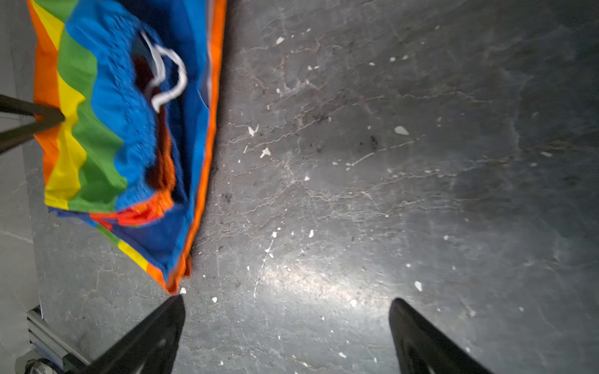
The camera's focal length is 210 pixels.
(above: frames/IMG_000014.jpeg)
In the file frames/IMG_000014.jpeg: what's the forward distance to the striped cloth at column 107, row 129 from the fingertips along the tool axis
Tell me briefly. 5.9 inches along the approach axis.
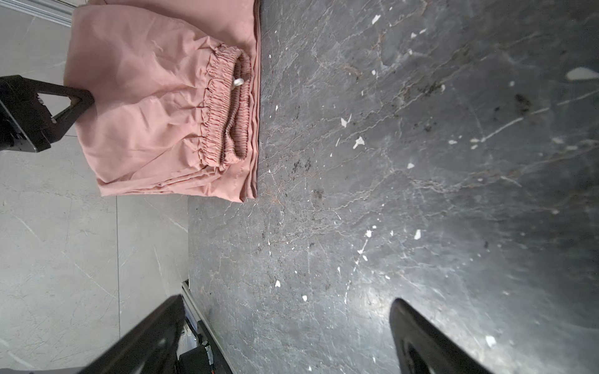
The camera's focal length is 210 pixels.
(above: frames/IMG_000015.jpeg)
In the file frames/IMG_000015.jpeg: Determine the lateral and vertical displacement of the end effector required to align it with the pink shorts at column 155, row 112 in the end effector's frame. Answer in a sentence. It needs 7.2 inches left and 1.6 inches up.
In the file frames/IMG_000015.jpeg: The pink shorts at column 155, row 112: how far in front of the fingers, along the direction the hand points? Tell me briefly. Something like 9.8 inches.
